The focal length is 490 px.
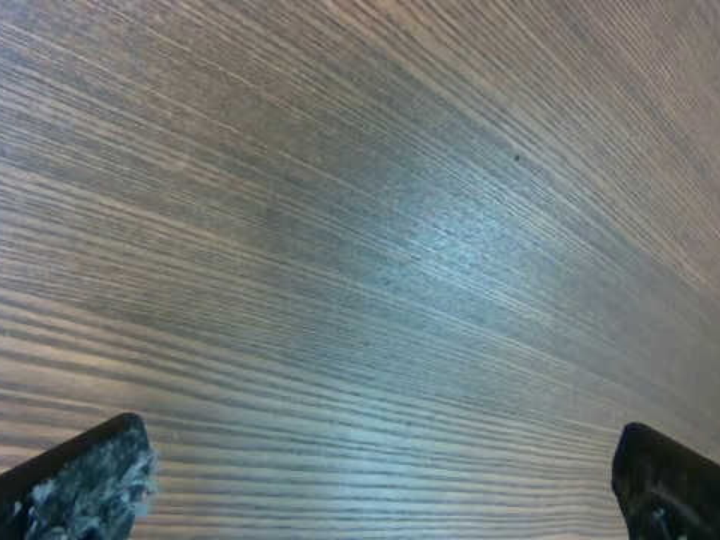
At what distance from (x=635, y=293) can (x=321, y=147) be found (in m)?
0.227

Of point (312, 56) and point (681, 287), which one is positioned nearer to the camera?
point (312, 56)

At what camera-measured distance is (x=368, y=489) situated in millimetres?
257

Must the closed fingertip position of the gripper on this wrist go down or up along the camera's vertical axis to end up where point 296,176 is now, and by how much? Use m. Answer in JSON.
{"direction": "up", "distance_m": 0.066}

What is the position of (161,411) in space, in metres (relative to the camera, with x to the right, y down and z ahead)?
(-0.074, 0.053, 0.186)

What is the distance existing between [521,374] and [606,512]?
9.46 inches

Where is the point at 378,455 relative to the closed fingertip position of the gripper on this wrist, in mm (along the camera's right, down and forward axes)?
(5, 61, 154)

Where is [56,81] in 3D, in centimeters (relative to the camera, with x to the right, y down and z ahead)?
(-8.1, -5.0, 13.3)

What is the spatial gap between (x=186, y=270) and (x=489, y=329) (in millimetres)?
150

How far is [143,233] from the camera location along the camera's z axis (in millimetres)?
158

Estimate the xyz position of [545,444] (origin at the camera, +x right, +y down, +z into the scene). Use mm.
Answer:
(124, 117, 318)

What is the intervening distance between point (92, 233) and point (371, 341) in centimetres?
11.6

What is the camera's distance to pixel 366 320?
0.210 metres

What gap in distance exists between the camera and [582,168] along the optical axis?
229 millimetres

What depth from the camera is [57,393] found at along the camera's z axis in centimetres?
16.7

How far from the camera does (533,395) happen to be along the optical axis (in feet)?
0.942

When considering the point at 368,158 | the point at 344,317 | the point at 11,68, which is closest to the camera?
the point at 11,68

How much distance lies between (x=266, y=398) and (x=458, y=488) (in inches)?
6.12

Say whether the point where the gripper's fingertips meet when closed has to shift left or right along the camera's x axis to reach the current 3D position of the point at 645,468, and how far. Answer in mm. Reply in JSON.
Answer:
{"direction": "right", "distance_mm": 46}

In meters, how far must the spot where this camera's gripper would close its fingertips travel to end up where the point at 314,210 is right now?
0.103

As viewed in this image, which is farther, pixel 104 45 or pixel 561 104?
pixel 561 104

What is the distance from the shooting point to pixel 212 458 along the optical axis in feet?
0.674

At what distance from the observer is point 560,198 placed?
230 mm

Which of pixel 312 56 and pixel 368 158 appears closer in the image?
pixel 312 56

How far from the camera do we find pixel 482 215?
21.4 cm

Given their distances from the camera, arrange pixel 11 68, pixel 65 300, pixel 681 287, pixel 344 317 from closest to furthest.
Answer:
pixel 11 68, pixel 65 300, pixel 344 317, pixel 681 287

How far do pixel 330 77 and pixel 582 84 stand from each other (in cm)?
11.8
